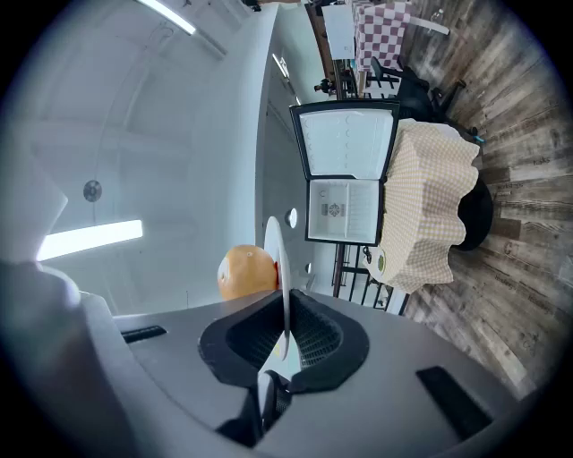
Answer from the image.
Q1. distance the surface at x=183, y=297 and the surface at x=254, y=274
[feet] Just the number.
A1. 10.4

Q2. I want to know how far the food at x=245, y=270 is from the camera. [feet] Just the number.
A2. 0.4

Q3. Give the depth of the surface at x=312, y=277 relative to the camera. [feet] Just the number.
A3. 15.1

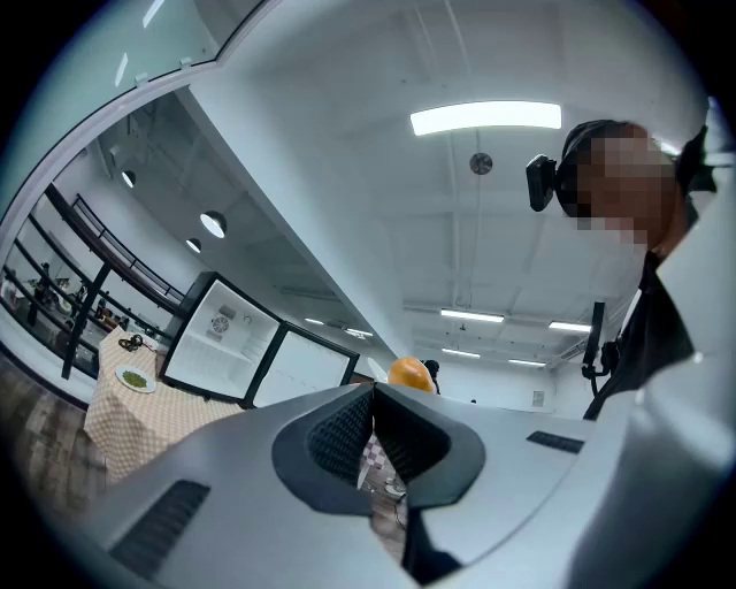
Q4. distance the food at x=409, y=373 and the surface at x=277, y=284
[feet] Just the number.
A4. 19.1

Q5. I want to know how far the surface at x=484, y=213 is from the camera. [feet] Just the number.
A5. 7.1

Q6. Give the depth of the food at x=409, y=373 relative to the camera. [feet] Just the number.
A6. 0.8

